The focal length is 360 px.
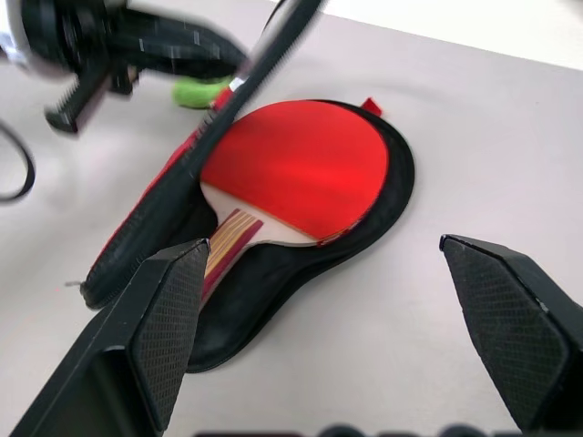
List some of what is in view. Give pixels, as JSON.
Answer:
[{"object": "small green ball", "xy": [196, 90]}, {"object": "red-faced table tennis paddle", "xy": [301, 165]}]

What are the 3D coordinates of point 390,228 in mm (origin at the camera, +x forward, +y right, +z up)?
(271, 80, -8)

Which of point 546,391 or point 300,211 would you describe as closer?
point 546,391

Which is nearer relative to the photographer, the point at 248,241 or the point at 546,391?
the point at 546,391

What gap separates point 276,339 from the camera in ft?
0.768

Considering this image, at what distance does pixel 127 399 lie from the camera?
0.064 metres

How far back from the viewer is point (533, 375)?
0.066 m

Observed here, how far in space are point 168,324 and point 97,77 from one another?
171mm

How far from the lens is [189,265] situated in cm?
9.0

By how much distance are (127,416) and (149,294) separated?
22 mm

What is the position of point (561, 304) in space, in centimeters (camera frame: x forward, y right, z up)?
(6.5, 5.1, -1.6)

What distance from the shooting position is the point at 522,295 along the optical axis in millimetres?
69

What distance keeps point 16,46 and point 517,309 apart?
0.245 metres

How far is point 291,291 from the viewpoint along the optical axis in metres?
0.232

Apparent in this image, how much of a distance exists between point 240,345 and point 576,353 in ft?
0.588

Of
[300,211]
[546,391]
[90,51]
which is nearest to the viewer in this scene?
[546,391]

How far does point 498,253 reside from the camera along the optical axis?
0.080 meters

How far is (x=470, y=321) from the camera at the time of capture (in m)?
0.090
